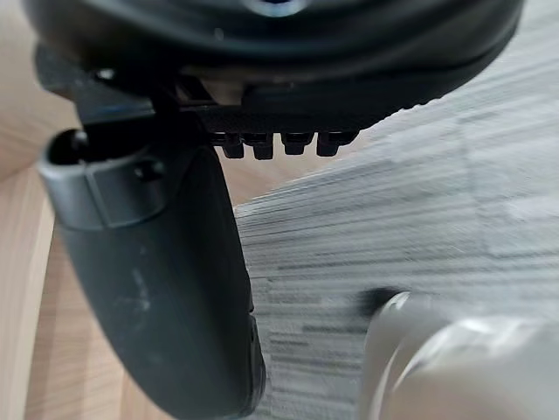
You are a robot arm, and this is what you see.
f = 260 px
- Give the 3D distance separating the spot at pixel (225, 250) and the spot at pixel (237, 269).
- That's roughly 0.3 in.
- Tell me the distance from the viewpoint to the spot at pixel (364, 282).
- Roughly 23.4 in.
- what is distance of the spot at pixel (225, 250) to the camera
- That's 2.5 in.
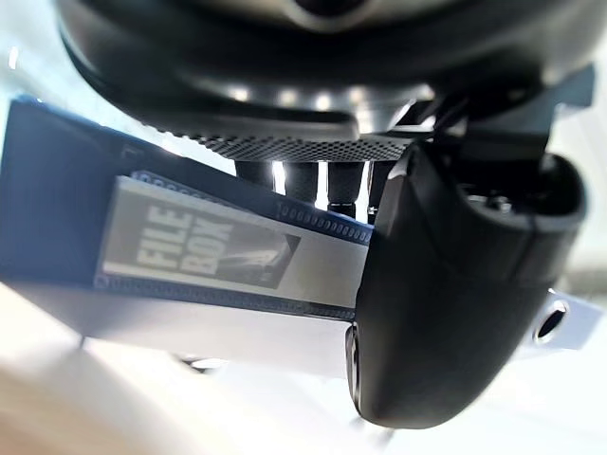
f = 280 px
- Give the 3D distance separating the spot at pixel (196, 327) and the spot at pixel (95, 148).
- That's roughly 2.4 in.
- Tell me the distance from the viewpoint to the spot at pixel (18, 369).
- Roughly 5.6 in.
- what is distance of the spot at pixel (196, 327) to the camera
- That's 3.9 in.
